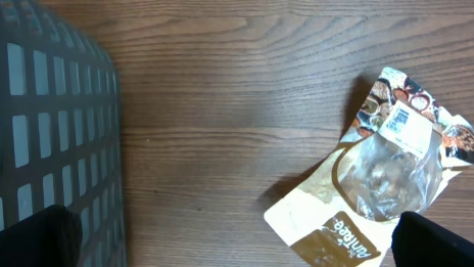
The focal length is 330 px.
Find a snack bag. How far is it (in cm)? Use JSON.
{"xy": [408, 146], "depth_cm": 32.4}
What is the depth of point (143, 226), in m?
0.39
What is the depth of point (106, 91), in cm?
30.6
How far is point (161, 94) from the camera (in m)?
0.38
